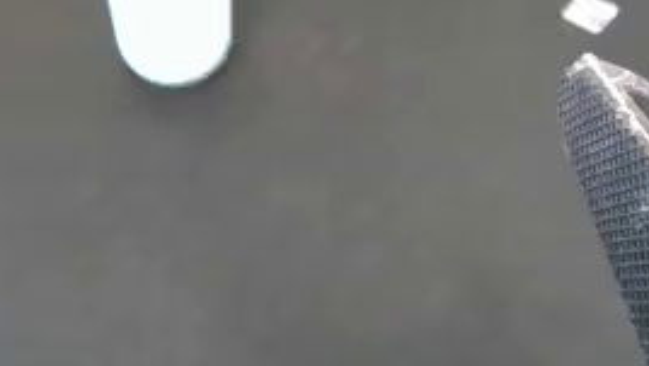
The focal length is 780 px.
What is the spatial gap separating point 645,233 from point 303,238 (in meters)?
0.27

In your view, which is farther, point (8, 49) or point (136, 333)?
point (8, 49)

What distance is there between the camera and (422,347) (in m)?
0.34

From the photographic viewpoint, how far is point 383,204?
0.39 meters

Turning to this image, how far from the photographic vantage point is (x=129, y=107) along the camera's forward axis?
16.76 inches

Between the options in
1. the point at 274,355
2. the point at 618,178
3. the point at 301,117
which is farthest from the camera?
the point at 301,117

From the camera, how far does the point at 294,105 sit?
17.03 inches

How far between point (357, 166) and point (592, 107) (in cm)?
28.6

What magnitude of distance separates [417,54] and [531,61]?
0.06 m

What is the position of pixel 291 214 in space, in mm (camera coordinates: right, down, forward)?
(-17, 15, 383)

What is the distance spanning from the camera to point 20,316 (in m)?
0.34

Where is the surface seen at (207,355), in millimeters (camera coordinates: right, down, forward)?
(-50, 72, 331)

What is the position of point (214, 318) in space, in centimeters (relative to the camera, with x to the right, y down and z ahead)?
(-4.9, 5.9, 34.2)

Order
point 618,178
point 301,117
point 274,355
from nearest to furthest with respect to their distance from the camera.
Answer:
point 618,178
point 274,355
point 301,117

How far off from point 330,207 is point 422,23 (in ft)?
0.51

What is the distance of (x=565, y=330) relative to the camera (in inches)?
13.80

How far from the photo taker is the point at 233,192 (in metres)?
0.39

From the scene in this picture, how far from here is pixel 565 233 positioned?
0.38 meters

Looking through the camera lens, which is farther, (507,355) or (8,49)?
(8,49)

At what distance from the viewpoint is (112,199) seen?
38.2 centimetres

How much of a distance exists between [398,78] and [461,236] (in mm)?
110

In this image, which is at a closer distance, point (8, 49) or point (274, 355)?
point (274, 355)

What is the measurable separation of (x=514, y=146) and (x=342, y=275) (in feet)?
0.40
